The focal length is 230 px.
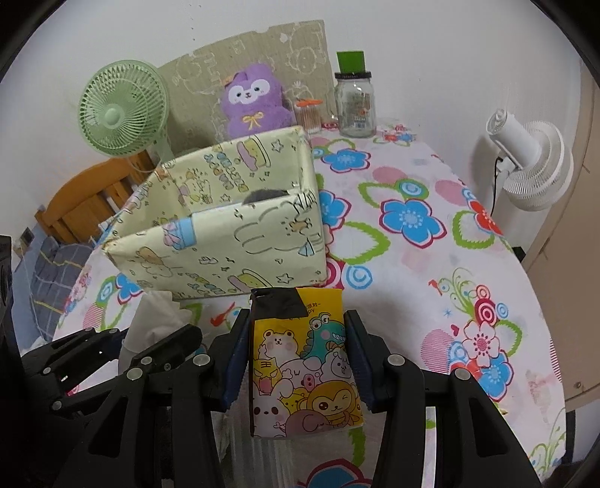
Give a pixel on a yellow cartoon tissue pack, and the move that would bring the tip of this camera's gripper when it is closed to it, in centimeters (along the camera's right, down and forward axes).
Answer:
(304,368), offset (0.1, 1.1, -3.8)

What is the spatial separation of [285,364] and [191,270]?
12.2cm

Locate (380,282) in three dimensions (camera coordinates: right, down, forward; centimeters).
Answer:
(7.4, 2.3, 19.8)

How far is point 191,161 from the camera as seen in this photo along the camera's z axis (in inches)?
9.90

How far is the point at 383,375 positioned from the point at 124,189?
2.804 feet

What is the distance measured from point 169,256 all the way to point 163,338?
0.068 m

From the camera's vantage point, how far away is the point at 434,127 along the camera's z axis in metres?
0.487

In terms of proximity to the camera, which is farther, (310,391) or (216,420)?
(216,420)

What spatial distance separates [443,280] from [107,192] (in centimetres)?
95.8

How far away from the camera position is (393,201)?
0.877 feet

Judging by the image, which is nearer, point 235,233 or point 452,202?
point 235,233

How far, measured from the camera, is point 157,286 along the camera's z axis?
0.646 feet

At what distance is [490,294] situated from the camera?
0.162m

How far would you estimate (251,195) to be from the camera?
22.0cm

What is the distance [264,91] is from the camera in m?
0.382

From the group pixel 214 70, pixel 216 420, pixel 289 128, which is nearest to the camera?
pixel 216 420

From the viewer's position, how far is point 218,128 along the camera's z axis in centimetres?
52.0

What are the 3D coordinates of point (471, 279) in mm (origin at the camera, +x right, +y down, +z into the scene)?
(168, 22, 178)
